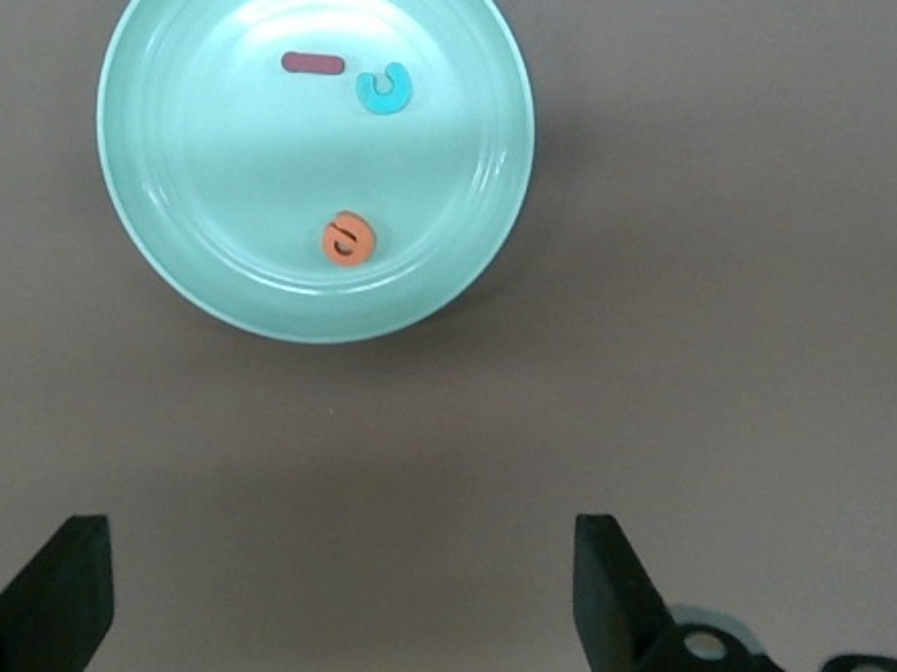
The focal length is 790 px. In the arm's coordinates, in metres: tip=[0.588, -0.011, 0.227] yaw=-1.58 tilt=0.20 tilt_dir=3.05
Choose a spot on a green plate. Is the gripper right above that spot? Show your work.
Green plate: pixel (229, 166)
Where the gripper would land: (380, 227)
Error right in the picture ≈ -0.071 m
Error up in the picture ≈ 0.031 m
Picture right, in the arm's axes = (cos(yaw), sin(yaw)) = (cos(-1.58), sin(-1.58)) = (-0.009, -1.000)
Picture up, in the arm's axes = (-sin(yaw), cos(yaw)) = (1.000, -0.009)
Move = error right × picture right + error up × picture up = -0.071 × (-0.009, -1.000) + 0.031 × (1.000, -0.009) = (0.032, 0.071) m
New position = tip + move = (0.588, -0.011) + (0.032, 0.071) = (0.620, 0.060) m
Length of the move = √(0.032² + 0.071²) = 0.078 m
Lined up (within 0.02 m)? 0.078 ≥ 0.02, so no
